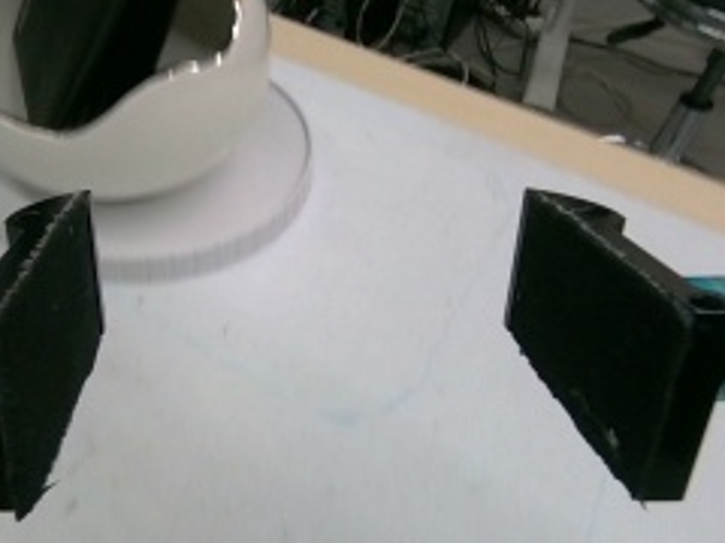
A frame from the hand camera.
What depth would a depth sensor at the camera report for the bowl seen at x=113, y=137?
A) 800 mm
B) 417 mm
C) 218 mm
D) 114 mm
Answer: C
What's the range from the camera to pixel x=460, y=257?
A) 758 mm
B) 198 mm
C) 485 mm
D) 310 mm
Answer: D
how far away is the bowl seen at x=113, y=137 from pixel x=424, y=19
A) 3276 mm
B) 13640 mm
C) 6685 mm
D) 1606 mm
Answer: D
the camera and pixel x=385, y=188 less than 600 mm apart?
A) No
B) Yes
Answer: B
